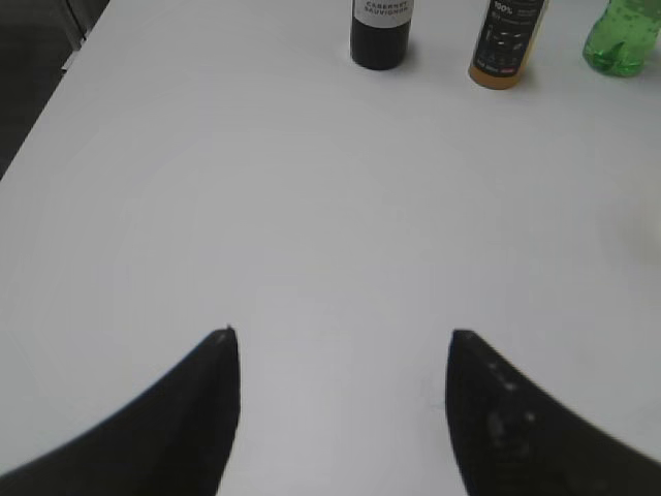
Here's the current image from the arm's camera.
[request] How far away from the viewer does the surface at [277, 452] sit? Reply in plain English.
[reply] 12.5 inches, roughly.
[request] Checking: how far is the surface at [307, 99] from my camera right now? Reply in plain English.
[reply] Its depth is about 20.5 inches.
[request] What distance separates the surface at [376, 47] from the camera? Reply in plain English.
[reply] 20.5 inches or so.
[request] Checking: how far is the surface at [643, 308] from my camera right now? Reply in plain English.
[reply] Its depth is about 14.5 inches.
